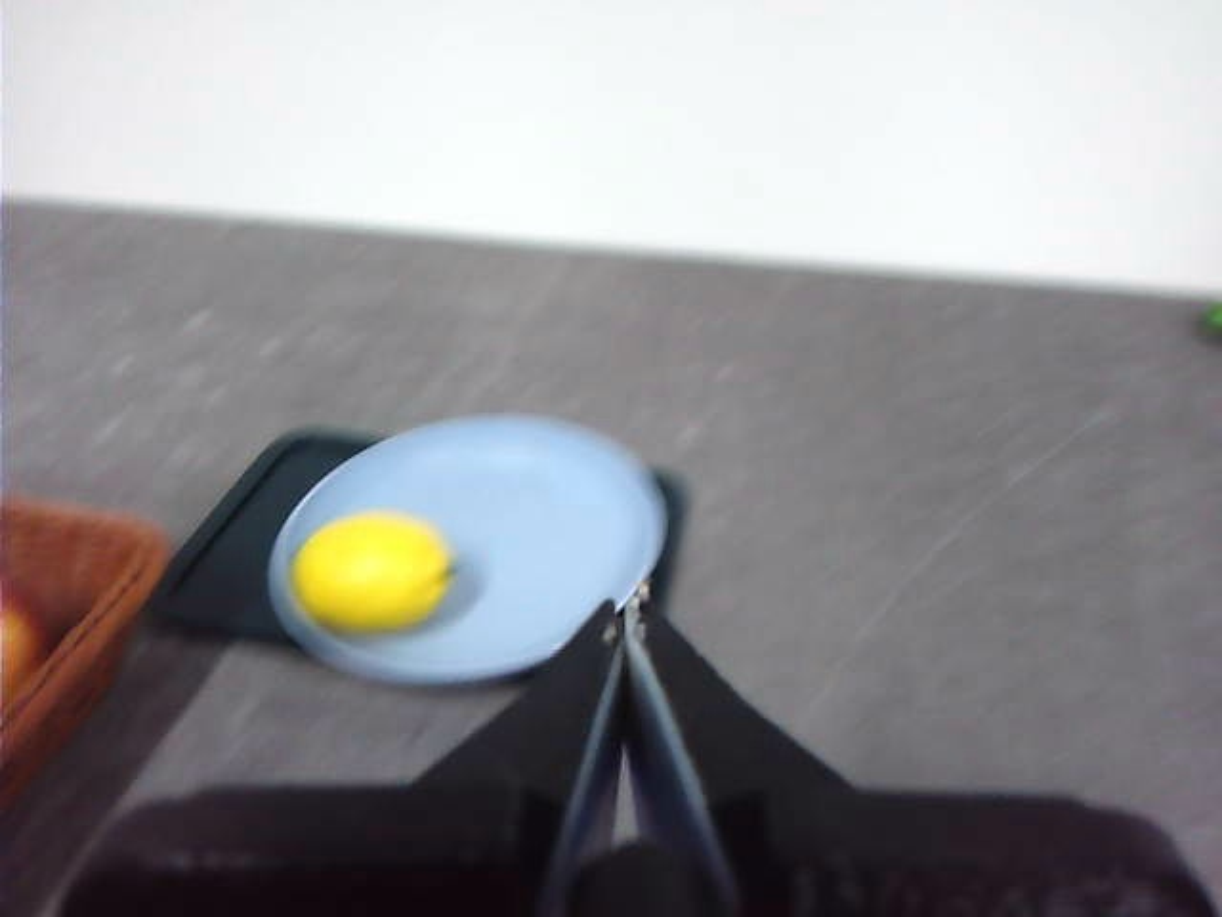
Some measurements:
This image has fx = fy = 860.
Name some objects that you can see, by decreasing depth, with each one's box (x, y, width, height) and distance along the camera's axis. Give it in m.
- light blue plate: [269, 415, 397, 269]; 0.495 m
- black tray: [149, 430, 536, 212]; 0.464 m
- brown basket: [0, 497, 168, 311]; 0.420 m
- yellow lemon: [290, 510, 161, 122]; 0.399 m

